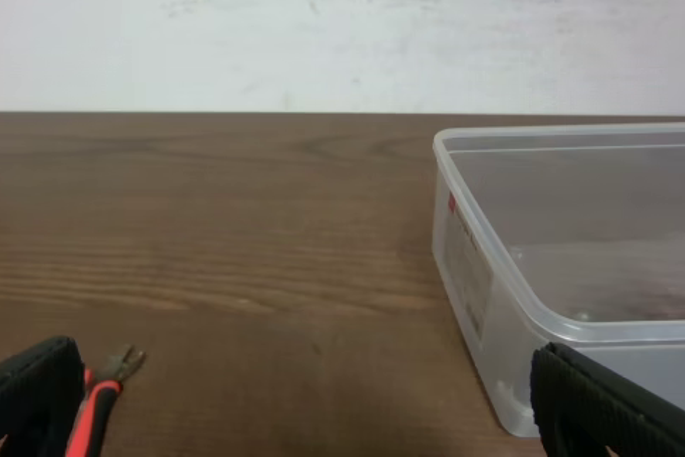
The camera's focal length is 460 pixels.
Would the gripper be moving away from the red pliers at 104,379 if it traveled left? No.
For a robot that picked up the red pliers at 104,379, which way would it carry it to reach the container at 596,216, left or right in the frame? right
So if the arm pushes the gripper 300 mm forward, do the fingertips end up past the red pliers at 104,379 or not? Yes.
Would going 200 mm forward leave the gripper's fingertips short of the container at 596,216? Yes.
